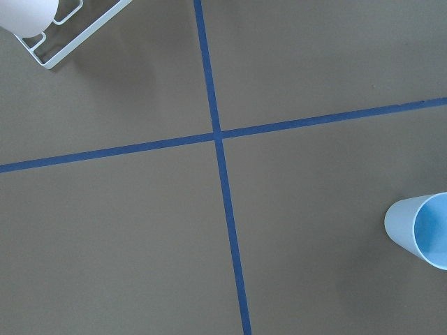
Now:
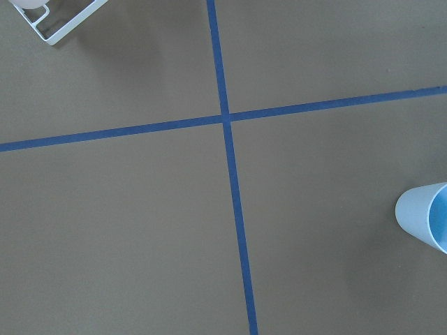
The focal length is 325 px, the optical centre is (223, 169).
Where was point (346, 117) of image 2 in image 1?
[334, 132]
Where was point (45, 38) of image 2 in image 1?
[43, 62]
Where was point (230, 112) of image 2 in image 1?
[222, 129]
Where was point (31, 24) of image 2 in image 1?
[29, 49]
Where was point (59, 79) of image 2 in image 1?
[56, 102]
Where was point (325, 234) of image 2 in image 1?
[316, 247]
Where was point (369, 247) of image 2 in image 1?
[360, 258]
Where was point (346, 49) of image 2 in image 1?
[332, 66]
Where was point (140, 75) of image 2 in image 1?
[134, 96]
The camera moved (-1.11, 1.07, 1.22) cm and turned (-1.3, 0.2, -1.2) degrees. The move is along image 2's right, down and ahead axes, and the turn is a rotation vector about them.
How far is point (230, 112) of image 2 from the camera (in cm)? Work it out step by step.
Match in image 1: (222, 129)
Lens distortion: small
Corrected for the turn = (222, 129) rotated by (1.3, -0.2, 1.2) degrees = (222, 121)
Shift in y = 121 - 112 = 9 px, too small to triangulate
Depth ≈ 39.9 cm
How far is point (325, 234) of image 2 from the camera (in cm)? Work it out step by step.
Match in image 1: (316, 247)
Lens distortion: small
Corrected for the turn = (316, 247) rotated by (1.3, -0.2, 1.2) degrees = (313, 241)
Shift in x = 313 - 325 = -12 px
Pixels from centre = 313 - 223 = 90 px
Depth = (focal length * move right - pixels from centre * move ahead) / shift = (325 * (-1.11) - 90 * 1.22) / (-12) = (-360.75 - 109.8) / (-12) = -470.55 / (-12) = 39.2 cm
